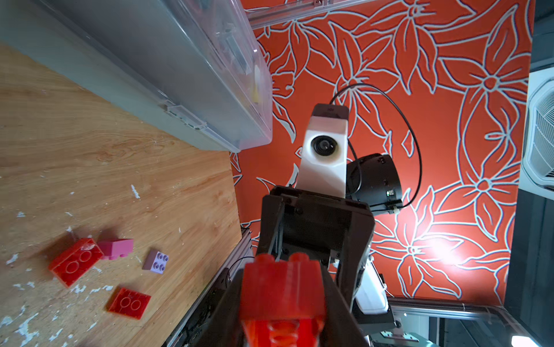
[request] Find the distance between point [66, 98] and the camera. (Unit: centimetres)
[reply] about 27.3 cm
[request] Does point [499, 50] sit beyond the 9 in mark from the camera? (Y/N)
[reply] Y
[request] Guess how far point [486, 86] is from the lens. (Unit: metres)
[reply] about 0.554 m
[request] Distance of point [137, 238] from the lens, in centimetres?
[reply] about 36.5 cm
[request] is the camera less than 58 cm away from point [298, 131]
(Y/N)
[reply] N
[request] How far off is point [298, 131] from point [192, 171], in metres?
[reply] about 0.398 m
